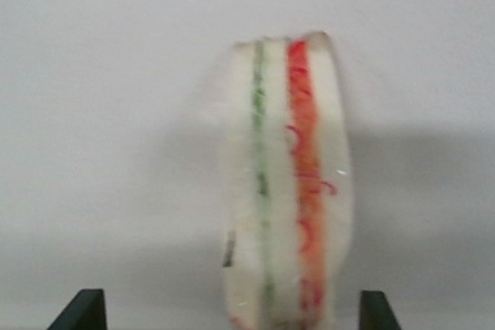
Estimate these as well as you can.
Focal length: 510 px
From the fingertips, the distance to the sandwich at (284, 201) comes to 8 centimeters.
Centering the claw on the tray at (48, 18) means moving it 10 centimeters left and 10 centimeters up.
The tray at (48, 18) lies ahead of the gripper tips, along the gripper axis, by 11 centimeters.
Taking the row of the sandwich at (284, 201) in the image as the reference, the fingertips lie below it.
